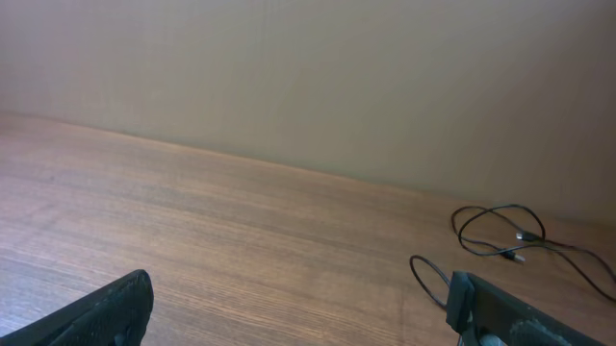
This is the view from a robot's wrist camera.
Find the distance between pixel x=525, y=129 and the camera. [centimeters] ~54.9 cm
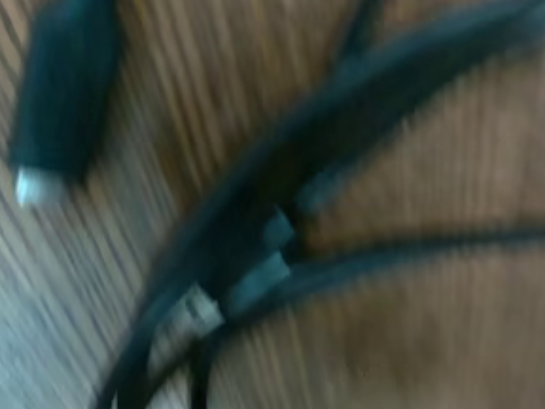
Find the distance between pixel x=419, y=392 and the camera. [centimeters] ~14.6 cm
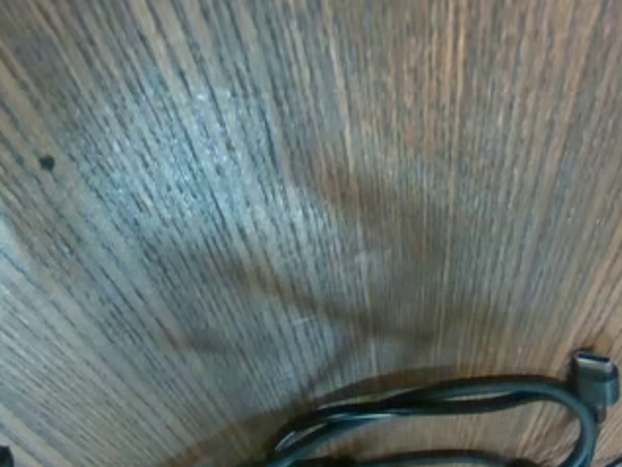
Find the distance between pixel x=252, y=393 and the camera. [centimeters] ~14.1 cm
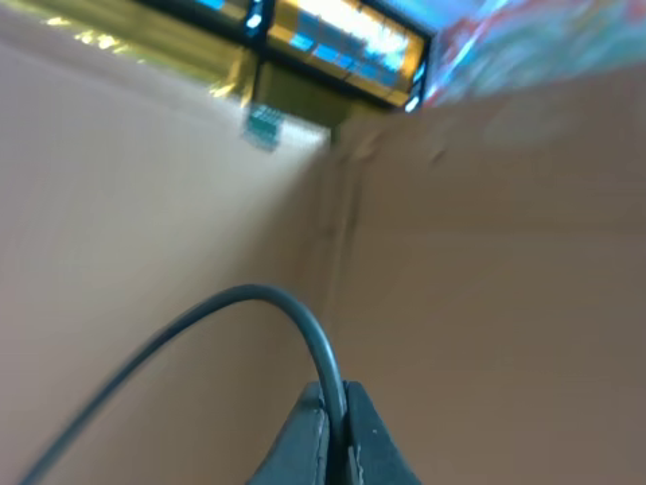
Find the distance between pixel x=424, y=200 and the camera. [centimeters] ~46.5 cm
